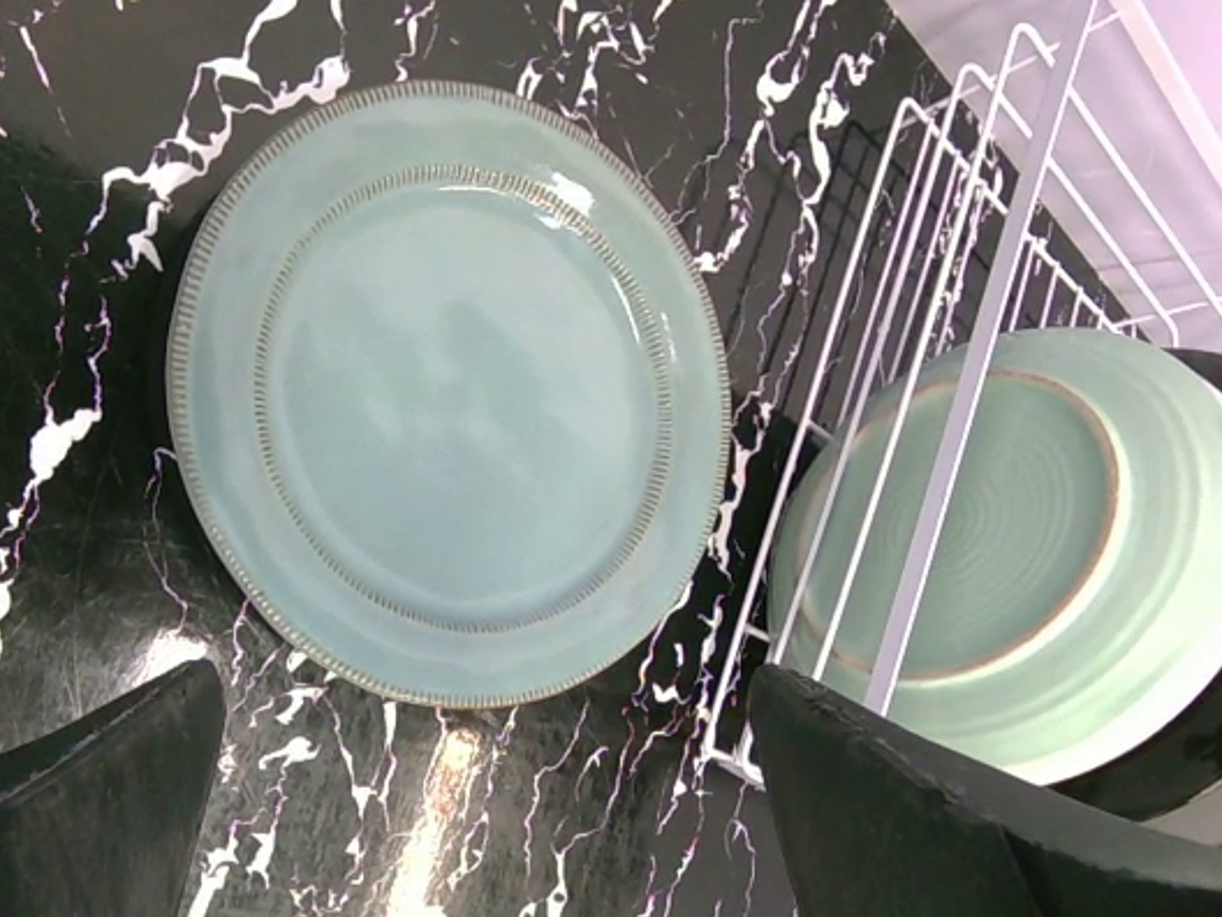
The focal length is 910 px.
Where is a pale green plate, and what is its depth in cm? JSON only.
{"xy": [450, 394], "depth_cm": 33.7}
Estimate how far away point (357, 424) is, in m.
0.316
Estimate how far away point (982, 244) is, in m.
0.553
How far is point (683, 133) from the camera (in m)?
0.418
